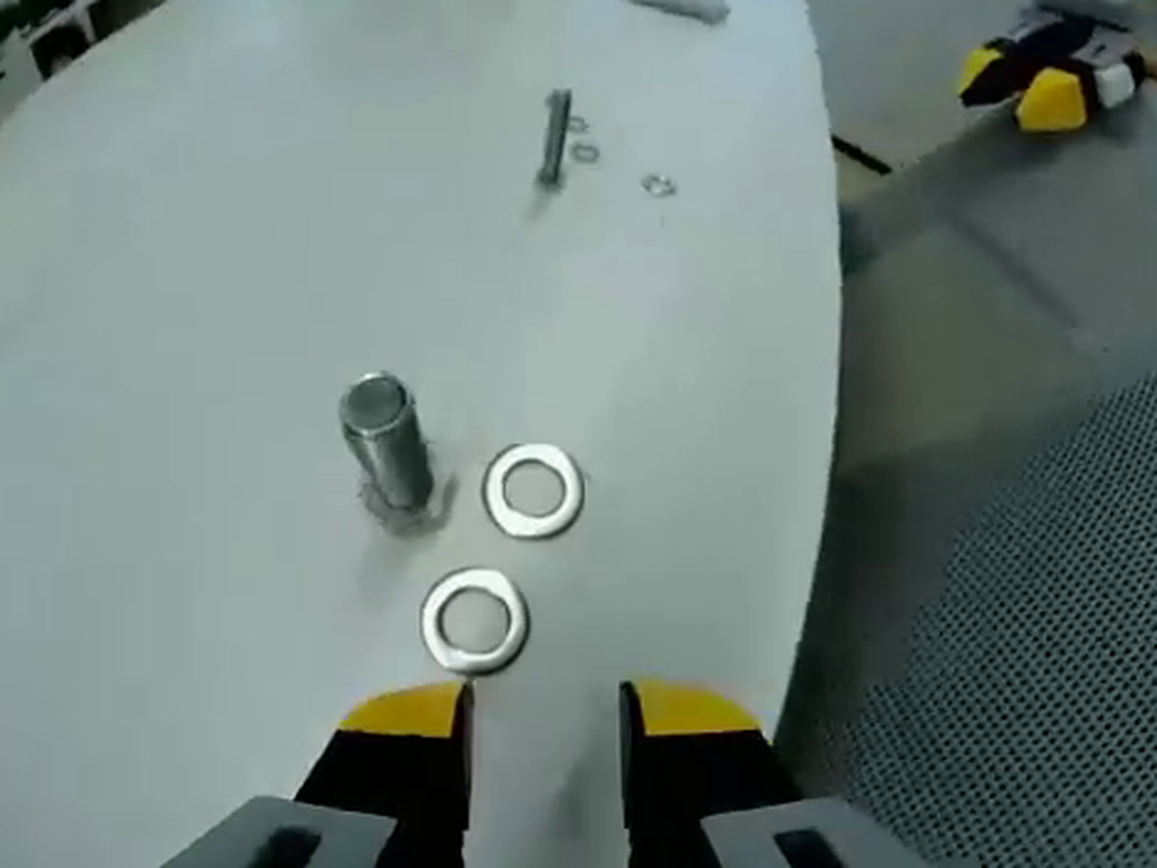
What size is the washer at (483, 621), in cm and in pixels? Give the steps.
Actual size ≈ 3.5 cm
Endpoints: (423, 621), (526, 621)
Size in the image = 526 - 423 = 103 px
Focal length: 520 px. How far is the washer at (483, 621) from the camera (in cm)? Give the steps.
Depth = focal length × actual size / size in the image = 520 × 3.5 / 103 = 17.7 cm
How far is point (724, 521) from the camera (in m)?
0.193
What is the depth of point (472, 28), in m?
0.385
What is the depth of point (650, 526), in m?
0.190
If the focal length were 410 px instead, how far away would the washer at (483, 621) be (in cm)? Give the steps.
Depth = focal length × actual size / size in the image = 410 × 3.5 / 103 = 13.9 cm
